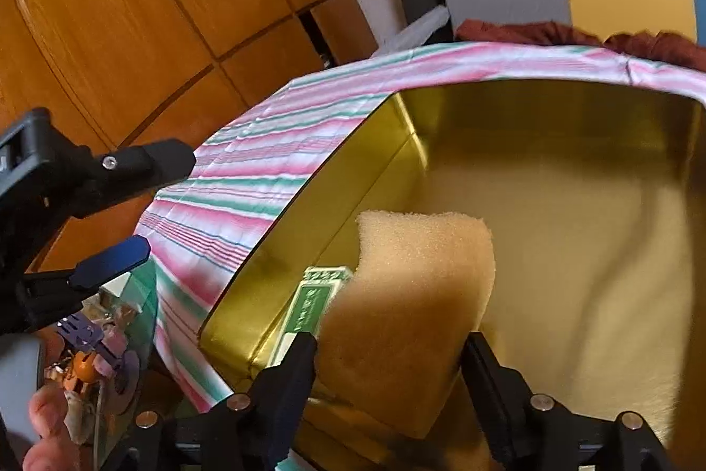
Jaw opening for the tan sponge? Round it. It's about 5 centimeters across.
